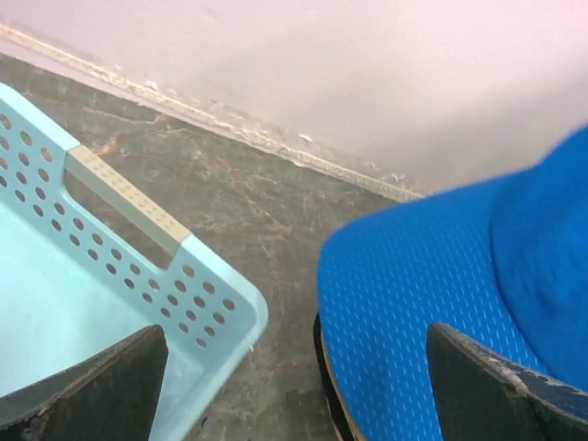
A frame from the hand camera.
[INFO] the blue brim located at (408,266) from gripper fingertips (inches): 3.3
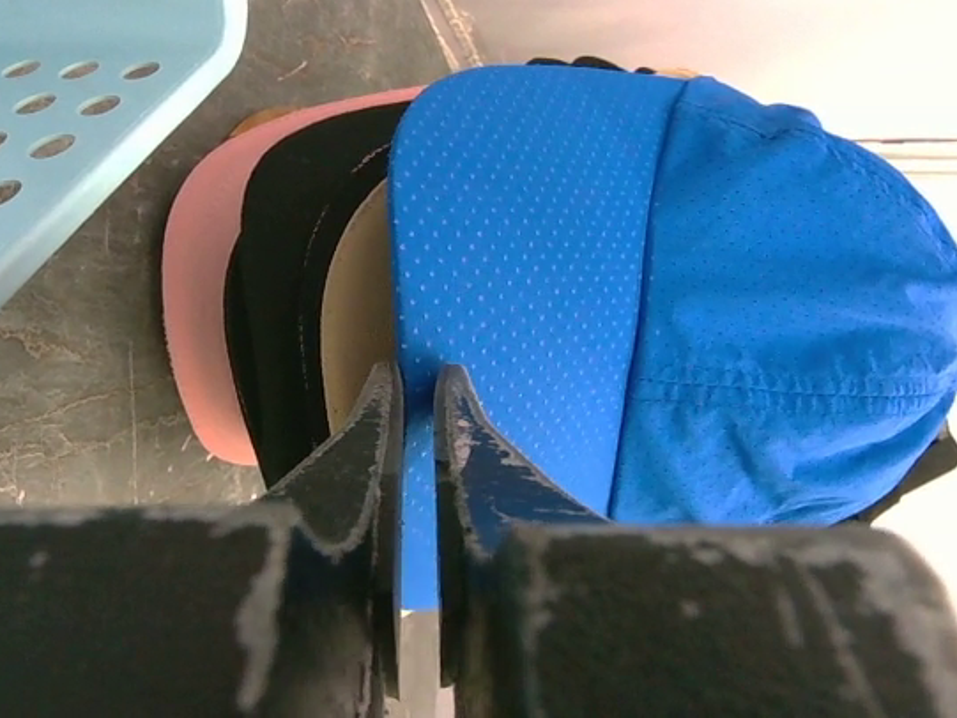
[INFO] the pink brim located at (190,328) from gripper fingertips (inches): 5.1
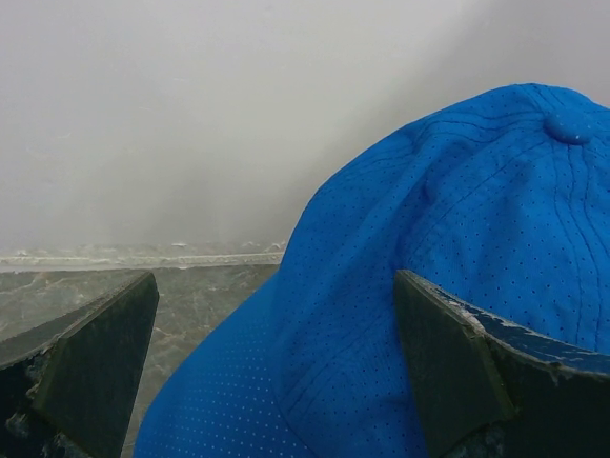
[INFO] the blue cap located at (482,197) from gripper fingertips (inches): 3.3
